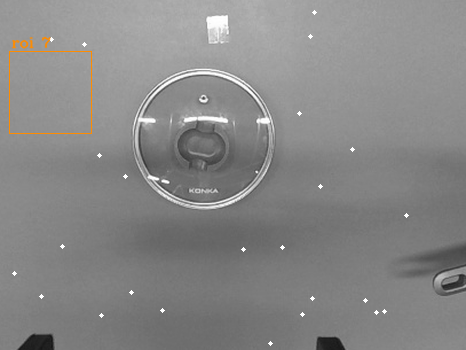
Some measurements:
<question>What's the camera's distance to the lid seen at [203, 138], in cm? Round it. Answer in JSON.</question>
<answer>{"value_cm": 49}</answer>
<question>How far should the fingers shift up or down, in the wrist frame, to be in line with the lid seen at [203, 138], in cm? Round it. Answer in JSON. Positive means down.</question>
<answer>{"down_cm": -8}</answer>
